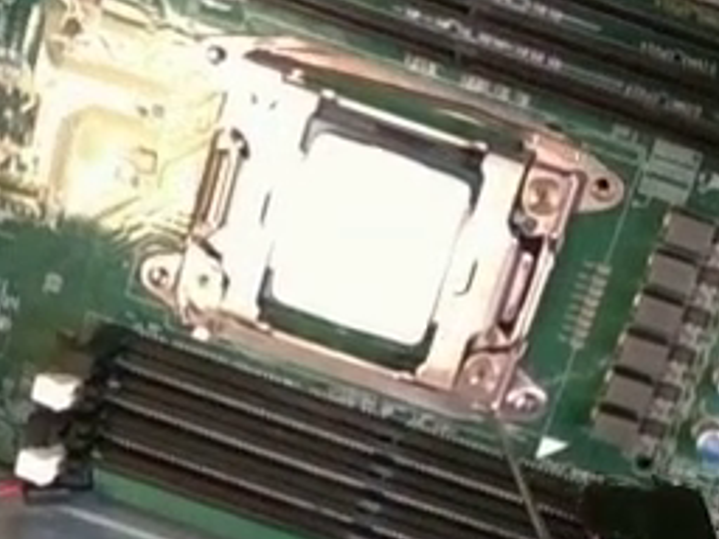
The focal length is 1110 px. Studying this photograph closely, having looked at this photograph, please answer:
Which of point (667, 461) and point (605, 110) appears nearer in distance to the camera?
point (605, 110)

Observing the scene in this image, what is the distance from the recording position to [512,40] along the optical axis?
244 mm

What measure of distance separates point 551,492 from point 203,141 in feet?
0.392

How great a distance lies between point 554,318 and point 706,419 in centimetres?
4.4

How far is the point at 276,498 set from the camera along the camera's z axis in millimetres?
290

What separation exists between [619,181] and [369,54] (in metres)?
0.064

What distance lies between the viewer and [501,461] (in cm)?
27.2

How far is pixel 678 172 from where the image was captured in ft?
0.804

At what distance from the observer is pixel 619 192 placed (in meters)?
0.248

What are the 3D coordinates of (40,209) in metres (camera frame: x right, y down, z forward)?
(-0.076, -0.015, 0.285)

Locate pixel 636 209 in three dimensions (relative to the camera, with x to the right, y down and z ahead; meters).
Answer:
(0.064, -0.014, 0.250)

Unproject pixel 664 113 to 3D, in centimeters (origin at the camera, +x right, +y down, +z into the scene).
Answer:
(6.8, -3.5, 24.0)

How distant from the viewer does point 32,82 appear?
0.276 metres

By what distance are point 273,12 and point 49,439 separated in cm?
11.4

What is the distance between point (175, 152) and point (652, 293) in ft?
0.385

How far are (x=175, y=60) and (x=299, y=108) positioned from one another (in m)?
0.033

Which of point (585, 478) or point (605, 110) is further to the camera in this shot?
point (585, 478)

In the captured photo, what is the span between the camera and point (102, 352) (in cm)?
27.6

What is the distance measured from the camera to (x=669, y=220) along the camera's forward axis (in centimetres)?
24.5

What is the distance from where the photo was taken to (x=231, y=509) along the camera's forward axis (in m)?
0.292
